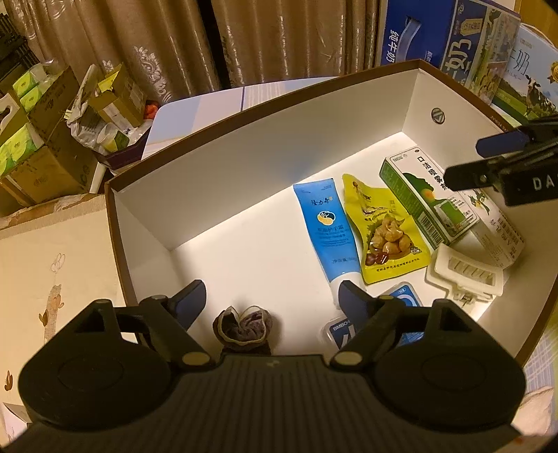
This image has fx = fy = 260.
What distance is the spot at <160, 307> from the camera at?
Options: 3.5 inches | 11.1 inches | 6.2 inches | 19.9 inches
3.5 inches

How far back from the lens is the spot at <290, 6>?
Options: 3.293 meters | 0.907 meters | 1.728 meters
0.907 meters

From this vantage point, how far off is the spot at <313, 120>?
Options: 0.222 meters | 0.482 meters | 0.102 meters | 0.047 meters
0.222 meters

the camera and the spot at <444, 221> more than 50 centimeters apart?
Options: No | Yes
No

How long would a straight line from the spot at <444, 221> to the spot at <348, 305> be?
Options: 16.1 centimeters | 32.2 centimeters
16.1 centimeters

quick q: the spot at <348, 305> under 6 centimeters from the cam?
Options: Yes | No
No

